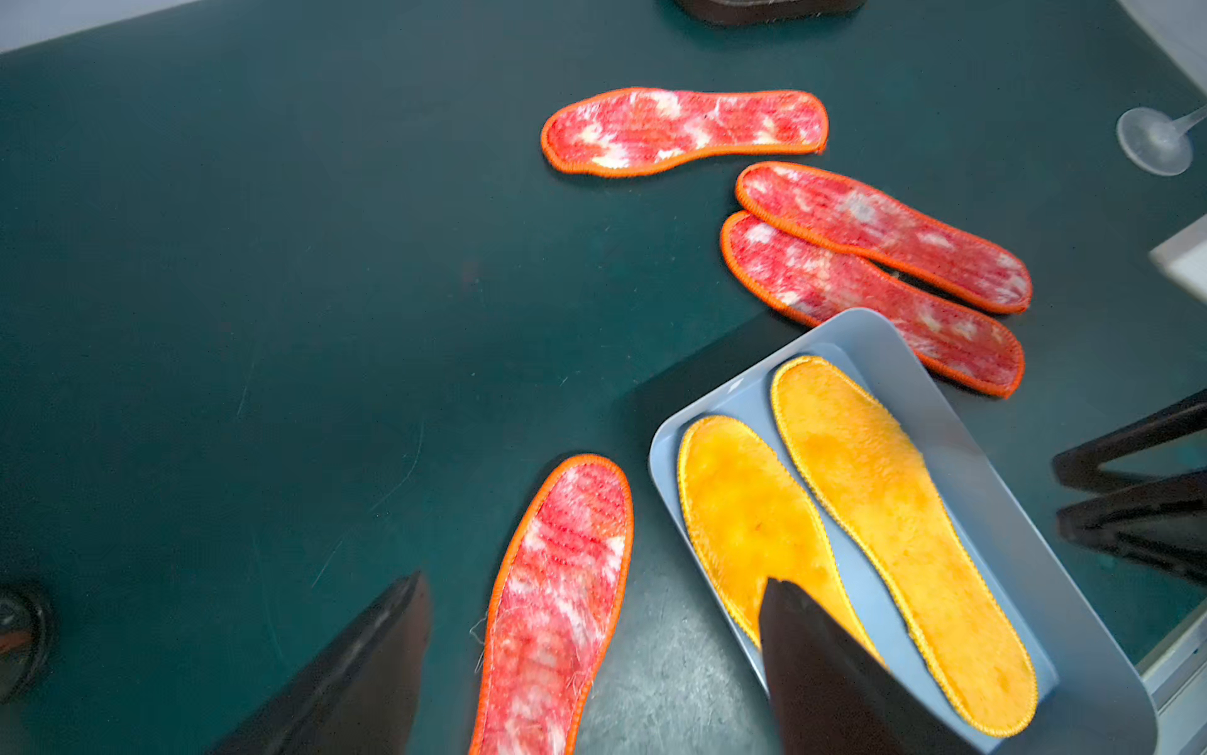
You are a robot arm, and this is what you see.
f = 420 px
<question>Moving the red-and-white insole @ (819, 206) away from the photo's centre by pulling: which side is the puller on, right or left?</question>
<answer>right</answer>
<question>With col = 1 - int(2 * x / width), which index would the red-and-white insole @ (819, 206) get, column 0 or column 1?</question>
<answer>column 0</answer>
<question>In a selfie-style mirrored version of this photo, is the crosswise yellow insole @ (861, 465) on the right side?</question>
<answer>no</answer>
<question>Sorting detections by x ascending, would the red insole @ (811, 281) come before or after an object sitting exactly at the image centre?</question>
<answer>after</answer>
